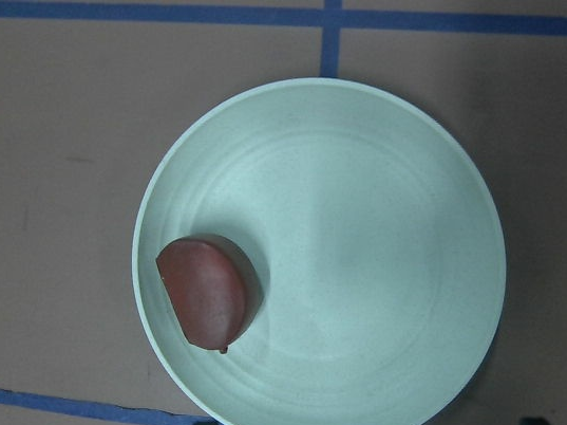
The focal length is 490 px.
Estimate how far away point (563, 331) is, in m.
0.274
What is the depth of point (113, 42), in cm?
28.1
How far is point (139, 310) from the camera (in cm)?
26.8
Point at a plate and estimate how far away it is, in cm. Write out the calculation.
Location: (410, 265)
Opposite edges: (132, 265), (506, 265)
Apparent span = 506 - 132 = 374 px
Real span ≈ 19.8 cm
Depth = focal length · real span / apparent span = 490 · 19.8 / 374 = 25.9 cm
